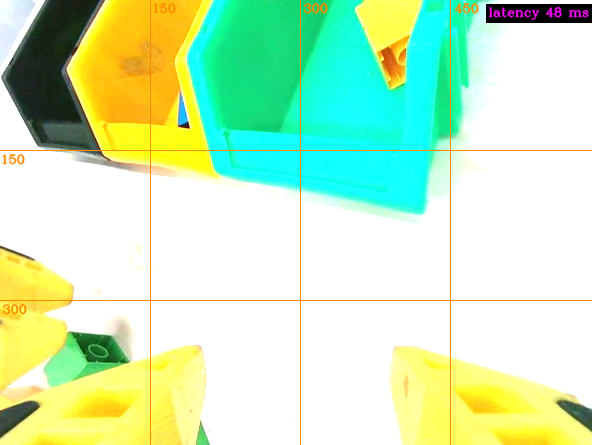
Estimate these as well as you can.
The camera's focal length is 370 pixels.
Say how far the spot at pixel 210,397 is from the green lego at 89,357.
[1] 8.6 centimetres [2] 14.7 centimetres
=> [1] 8.6 centimetres
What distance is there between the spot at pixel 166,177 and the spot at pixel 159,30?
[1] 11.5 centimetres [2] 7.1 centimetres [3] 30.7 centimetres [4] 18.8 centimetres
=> [1] 11.5 centimetres
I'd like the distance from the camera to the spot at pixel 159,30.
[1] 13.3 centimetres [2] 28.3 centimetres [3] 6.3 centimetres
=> [2] 28.3 centimetres
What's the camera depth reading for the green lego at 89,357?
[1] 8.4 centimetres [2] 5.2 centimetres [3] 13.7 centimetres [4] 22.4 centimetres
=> [4] 22.4 centimetres
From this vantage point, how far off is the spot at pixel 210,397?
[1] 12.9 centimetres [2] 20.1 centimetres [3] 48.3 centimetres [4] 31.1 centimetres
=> [2] 20.1 centimetres
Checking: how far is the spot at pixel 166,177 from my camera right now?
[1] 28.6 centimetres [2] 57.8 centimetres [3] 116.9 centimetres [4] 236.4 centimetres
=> [1] 28.6 centimetres
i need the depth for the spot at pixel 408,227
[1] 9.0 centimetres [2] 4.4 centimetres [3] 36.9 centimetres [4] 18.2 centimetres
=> [4] 18.2 centimetres
